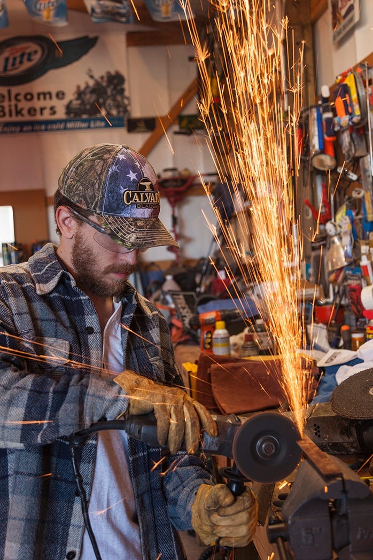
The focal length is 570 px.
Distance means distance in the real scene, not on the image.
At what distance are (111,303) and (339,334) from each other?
1.95 m

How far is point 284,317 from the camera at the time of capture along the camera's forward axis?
3666 millimetres

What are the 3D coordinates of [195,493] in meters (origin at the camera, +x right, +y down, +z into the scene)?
(0.03, 0.65, 1.73)

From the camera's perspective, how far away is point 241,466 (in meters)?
1.32

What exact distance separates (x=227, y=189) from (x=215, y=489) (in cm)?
508

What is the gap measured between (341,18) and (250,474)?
12.0ft

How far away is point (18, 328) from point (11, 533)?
548 millimetres

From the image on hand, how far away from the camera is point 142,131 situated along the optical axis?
349 inches

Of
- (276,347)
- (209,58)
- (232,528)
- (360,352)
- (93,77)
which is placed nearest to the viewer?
(232,528)

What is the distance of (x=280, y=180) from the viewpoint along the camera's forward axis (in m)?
4.09

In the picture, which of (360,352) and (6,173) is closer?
(360,352)

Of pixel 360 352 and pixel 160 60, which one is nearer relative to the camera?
pixel 360 352

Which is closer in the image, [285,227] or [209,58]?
[285,227]

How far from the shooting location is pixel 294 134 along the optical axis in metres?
4.20

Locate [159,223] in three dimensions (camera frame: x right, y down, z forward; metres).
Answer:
(-0.09, -0.19, 1.87)

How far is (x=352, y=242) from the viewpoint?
3605mm

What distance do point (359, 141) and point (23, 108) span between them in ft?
22.0

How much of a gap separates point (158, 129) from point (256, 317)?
17.6ft

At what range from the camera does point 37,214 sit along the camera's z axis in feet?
28.9

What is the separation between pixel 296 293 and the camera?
370 centimetres

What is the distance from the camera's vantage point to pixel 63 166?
347 inches

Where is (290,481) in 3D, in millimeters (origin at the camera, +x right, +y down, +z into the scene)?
(353, 684, 1930)

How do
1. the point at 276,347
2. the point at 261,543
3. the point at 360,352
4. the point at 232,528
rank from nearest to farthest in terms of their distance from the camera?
the point at 232,528
the point at 261,543
the point at 360,352
the point at 276,347
